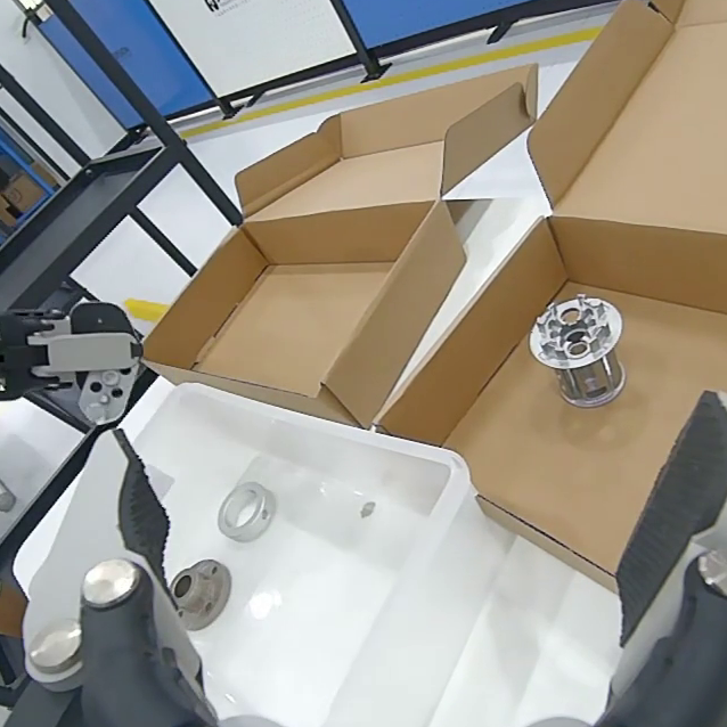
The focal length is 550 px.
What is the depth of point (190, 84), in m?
3.012
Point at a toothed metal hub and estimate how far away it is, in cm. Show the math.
Position in the image: (573, 339)
Edge pixels: (534, 354), (615, 349)
Size in pixels = √((615 − 534)² + (354 − 349)²) = 81 px
True size ≈ 4.9 cm
Distance = focal length × true size ÷ size in pixels = 550 × 4.9 ÷ 81 = 33.3 cm
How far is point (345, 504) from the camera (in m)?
0.411
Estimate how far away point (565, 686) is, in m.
0.280
